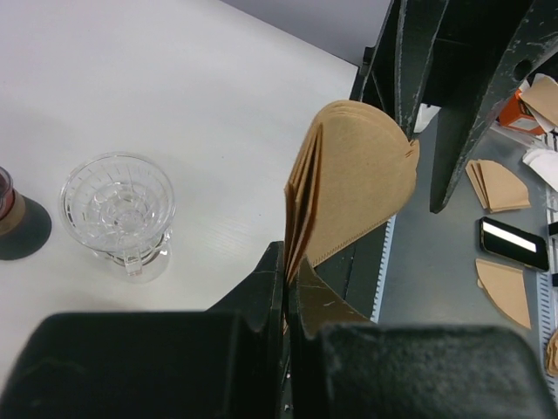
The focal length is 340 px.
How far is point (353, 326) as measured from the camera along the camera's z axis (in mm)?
33

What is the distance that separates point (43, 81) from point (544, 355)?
1.038 meters

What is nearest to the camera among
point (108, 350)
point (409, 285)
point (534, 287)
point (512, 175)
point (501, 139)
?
point (108, 350)

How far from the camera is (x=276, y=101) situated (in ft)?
2.310

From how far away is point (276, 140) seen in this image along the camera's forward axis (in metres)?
0.667

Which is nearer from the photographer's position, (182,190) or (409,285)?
(182,190)

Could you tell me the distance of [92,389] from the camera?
0.030m

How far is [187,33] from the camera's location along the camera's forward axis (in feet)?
2.322

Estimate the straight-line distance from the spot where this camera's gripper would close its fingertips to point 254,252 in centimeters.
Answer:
42.4

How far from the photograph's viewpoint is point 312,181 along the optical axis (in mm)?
122

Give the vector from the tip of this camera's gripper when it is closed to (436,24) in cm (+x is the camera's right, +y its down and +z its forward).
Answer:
(7.0, -10.5, 0.7)

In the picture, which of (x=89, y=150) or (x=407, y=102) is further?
(x=89, y=150)

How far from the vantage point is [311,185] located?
0.399 feet

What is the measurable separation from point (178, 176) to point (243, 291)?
1.714 ft

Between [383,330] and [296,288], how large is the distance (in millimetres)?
63

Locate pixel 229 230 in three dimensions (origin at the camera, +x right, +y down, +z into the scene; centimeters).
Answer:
(-9.0, 3.3, 57.0)

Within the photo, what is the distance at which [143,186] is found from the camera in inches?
14.16

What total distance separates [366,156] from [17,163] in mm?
578

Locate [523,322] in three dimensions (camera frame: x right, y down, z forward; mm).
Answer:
(466, 218, 653)

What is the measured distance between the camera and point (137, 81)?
0.630 meters

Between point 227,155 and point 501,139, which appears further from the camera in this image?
point 501,139

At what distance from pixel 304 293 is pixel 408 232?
0.622 meters

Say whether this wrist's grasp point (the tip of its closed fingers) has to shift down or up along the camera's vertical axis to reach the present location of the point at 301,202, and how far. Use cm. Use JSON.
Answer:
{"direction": "up", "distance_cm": 2.2}

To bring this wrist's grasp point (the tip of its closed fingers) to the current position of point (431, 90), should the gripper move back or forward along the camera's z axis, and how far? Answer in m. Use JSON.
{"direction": "forward", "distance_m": 0.061}

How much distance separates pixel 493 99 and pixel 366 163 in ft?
0.250

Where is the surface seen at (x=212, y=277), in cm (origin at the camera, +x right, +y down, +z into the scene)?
(-11.1, 10.5, 53.3)

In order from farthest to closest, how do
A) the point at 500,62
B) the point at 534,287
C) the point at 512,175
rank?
the point at 512,175, the point at 534,287, the point at 500,62
